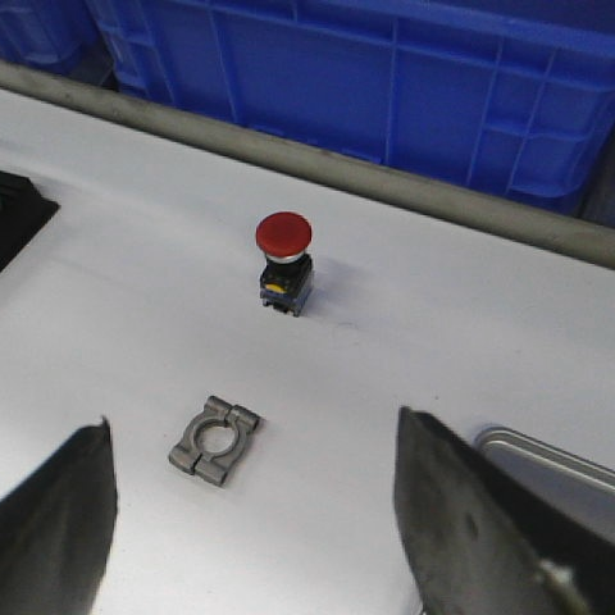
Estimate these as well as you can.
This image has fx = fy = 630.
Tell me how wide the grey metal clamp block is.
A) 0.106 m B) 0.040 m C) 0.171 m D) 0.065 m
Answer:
B
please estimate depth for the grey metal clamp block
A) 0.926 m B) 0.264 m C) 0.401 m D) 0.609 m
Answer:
C
